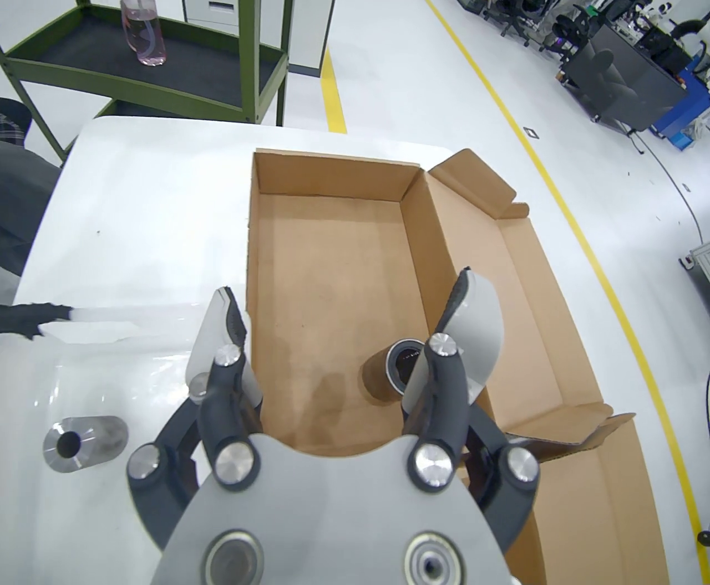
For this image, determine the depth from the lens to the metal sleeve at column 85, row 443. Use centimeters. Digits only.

17.7

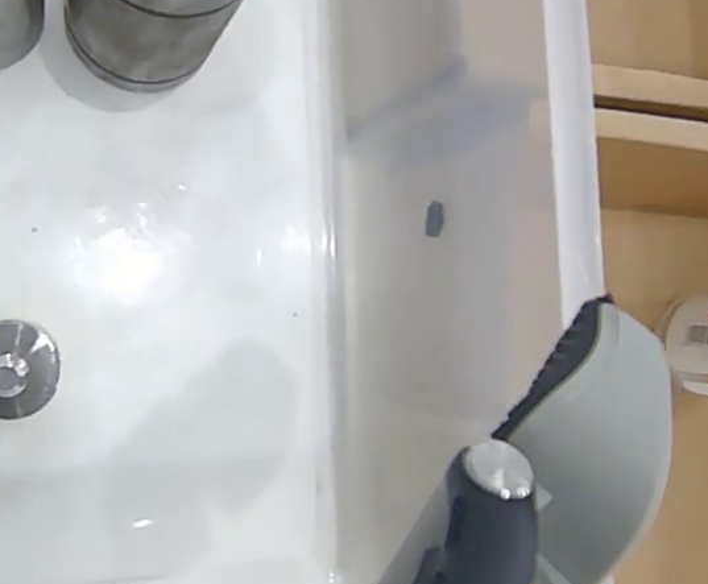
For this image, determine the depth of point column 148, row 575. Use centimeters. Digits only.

20.1

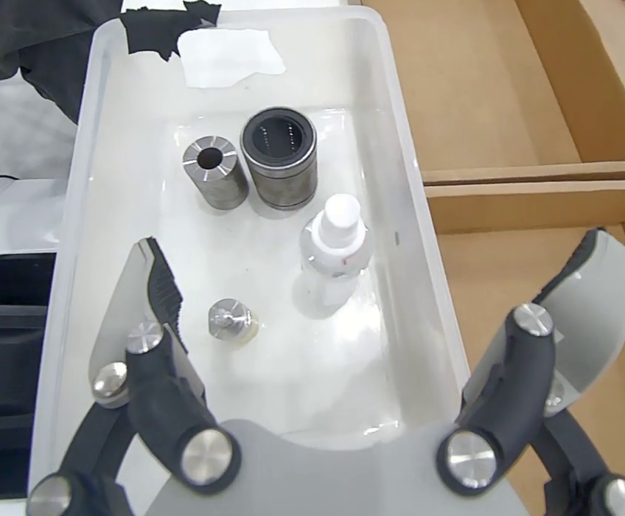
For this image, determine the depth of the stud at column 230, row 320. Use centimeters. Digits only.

22.6

